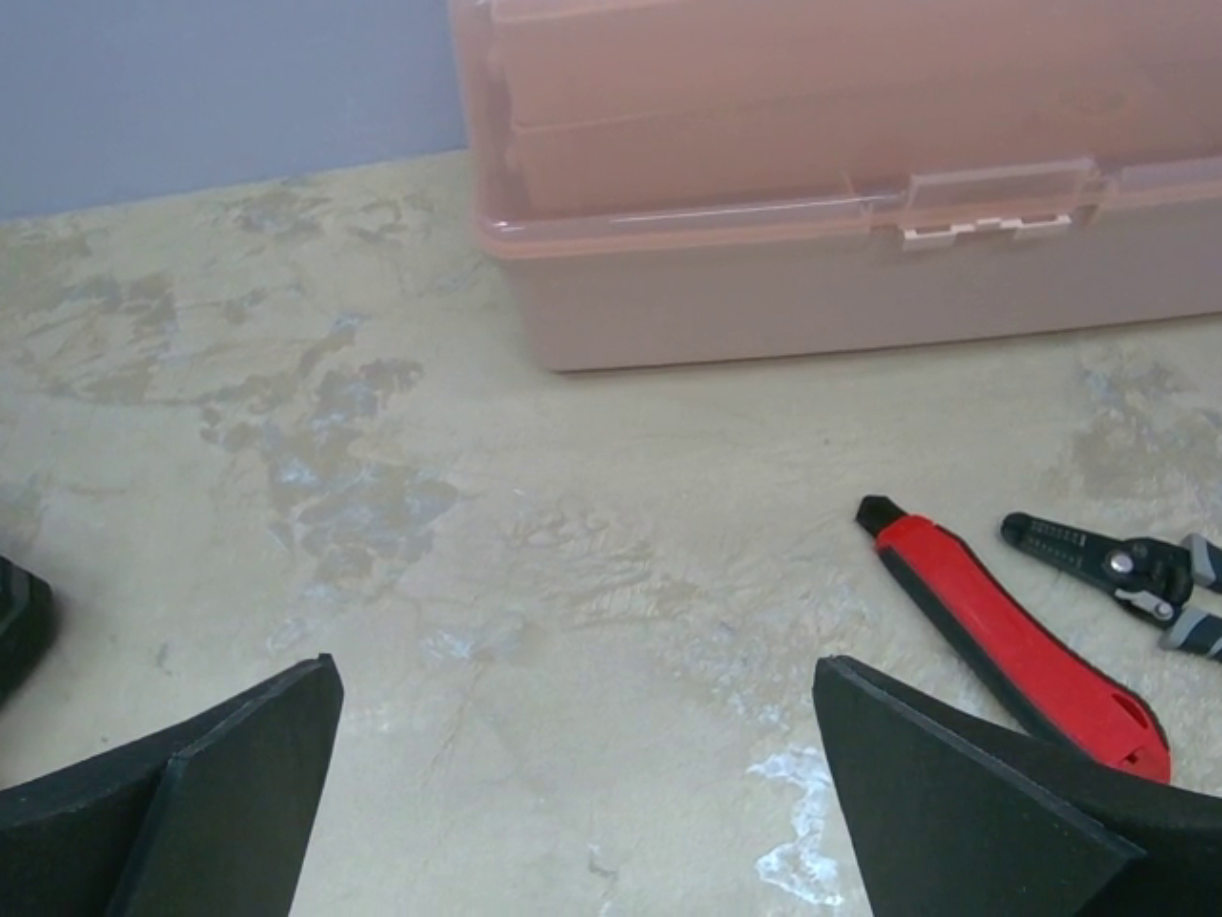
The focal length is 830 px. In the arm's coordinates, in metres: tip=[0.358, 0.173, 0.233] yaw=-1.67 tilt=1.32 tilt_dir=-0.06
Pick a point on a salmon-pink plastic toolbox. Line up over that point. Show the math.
Salmon-pink plastic toolbox: pixel (791, 176)
Where the gripper would land: (649, 859)
Offset right in the picture ≈ 0.077 m
Offset up in the picture ≈ 0.237 m
Picture right, in the arm's axes = (cos(yaw), sin(yaw)) = (cos(-1.67), sin(-1.67)) = (-0.099, -0.995)
Picture up, in the arm's axes = (-sin(yaw), cos(yaw)) = (0.995, -0.099)
Move = offset right × picture right + offset up × picture up = 0.077 × (-0.099, -0.995) + 0.237 × (0.995, -0.099) = (0.228, -0.100) m
Goal = tip + move = (0.358, 0.173) + (0.228, -0.100) = (0.586, 0.073) m
Distance to move = √(0.228² + (-0.100)²) = 0.249 m
Already lined up (within 0.02 m)? 0.249 ≥ 0.02, so no
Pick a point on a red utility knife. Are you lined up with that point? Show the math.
Red utility knife: pixel (1066, 702)
Where the gripper would land: (649, 859)
Offset right in the picture ≈ 0.167 m
Offset up in the picture ≈ 0.049 m
Picture right, in the arm's axes = (cos(yaw), sin(yaw)) = (cos(-1.67), sin(-1.67)) = (-0.099, -0.995)
Picture up, in the arm's axes = (-sin(yaw), cos(yaw)) = (0.995, -0.099)
Move = offset right × picture right + offset up × picture up = 0.167 × (-0.099, -0.995) + 0.049 × (0.995, -0.099) = (0.032, -0.171) m
Goal = tip + move = (0.358, 0.173) + (0.032, -0.171) = (0.390, 0.002) m
Distance to move = √(0.032² + (-0.171)²) = 0.174 m
Lined up (within 0.02 m)? 0.174 ≥ 0.02, so no
